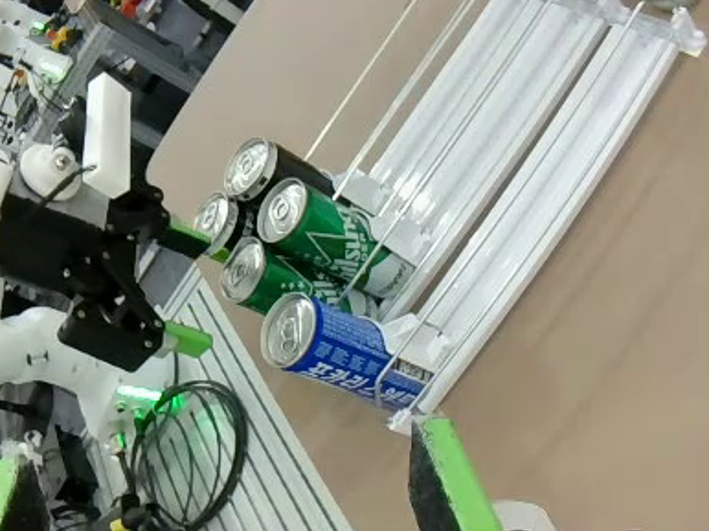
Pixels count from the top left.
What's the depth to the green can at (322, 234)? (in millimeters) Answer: 483 mm.
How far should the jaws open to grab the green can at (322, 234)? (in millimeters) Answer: 51 mm.
